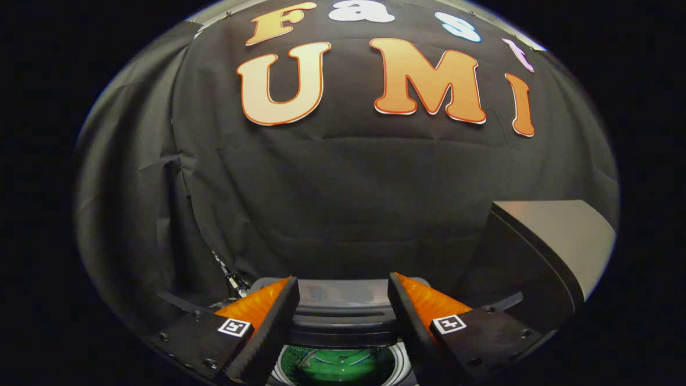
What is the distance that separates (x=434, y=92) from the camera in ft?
1.30

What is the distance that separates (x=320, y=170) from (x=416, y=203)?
31.5 centimetres

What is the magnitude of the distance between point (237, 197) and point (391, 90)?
0.67 m

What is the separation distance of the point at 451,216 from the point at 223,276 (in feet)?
3.29

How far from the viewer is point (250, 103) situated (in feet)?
1.58

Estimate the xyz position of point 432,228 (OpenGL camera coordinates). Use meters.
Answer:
(0.302, -0.134, -0.571)

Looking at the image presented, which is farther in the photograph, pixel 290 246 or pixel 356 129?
pixel 290 246

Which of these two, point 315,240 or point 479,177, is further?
point 315,240

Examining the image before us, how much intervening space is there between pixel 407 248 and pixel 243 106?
31.38 inches

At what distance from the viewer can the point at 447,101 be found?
40.4cm

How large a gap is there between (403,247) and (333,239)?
0.25 meters

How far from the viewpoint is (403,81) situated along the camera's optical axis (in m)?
0.40

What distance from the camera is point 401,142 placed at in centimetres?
48.5

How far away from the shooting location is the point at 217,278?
2.073 ft

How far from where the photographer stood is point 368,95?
438 millimetres

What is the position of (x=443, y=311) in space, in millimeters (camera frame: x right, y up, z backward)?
(58, -78, -74)

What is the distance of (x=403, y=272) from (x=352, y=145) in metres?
0.58

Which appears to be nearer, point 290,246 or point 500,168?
point 500,168

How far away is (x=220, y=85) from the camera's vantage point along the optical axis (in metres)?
0.45

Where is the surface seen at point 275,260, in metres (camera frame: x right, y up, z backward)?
(-0.299, -0.338, -0.741)

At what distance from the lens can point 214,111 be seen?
0.49 meters
